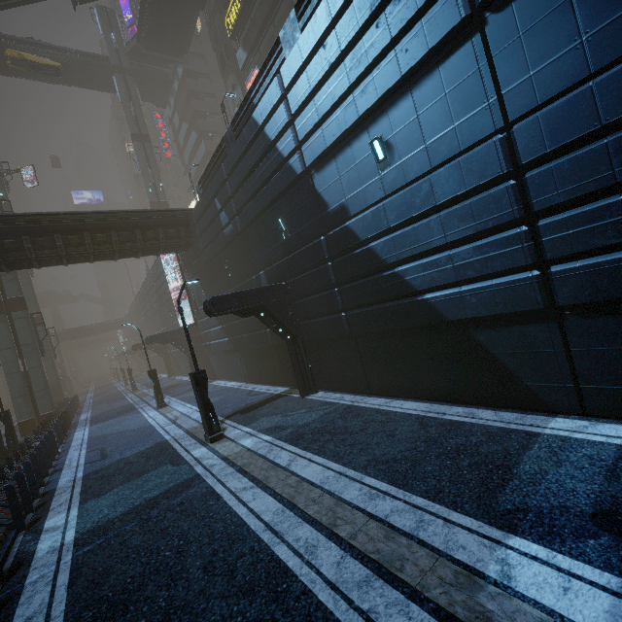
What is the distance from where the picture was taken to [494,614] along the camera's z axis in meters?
3.21

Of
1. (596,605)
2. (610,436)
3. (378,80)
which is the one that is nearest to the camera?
(596,605)

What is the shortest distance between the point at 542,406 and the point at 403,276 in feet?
14.3

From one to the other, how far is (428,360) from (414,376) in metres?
0.81

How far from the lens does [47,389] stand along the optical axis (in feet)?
77.2

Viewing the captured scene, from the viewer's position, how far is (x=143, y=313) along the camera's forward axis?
46.8 m

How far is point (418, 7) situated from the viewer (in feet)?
22.4

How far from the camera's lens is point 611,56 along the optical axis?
16.1ft

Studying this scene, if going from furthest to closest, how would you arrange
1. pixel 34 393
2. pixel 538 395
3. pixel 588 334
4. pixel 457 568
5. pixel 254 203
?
pixel 34 393
pixel 254 203
pixel 538 395
pixel 588 334
pixel 457 568

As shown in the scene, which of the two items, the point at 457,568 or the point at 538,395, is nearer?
the point at 457,568

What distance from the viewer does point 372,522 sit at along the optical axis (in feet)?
16.2

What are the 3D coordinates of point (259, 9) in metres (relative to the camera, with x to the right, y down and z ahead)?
(-4.17, -24.68, 25.44)

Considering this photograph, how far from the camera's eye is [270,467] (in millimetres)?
7695

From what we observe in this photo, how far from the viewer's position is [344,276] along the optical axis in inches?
415

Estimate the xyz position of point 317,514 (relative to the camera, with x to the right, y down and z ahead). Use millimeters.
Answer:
(112, 3598, 5496)

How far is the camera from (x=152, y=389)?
101 ft

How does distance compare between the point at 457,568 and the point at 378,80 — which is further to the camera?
the point at 378,80

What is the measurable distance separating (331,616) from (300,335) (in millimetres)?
9943

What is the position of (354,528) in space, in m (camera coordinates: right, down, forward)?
(0.69, 3.45, 4.93)

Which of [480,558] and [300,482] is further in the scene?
[300,482]

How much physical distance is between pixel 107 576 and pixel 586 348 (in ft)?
31.8

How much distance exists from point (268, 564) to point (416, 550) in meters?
2.21

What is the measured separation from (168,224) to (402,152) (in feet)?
56.7
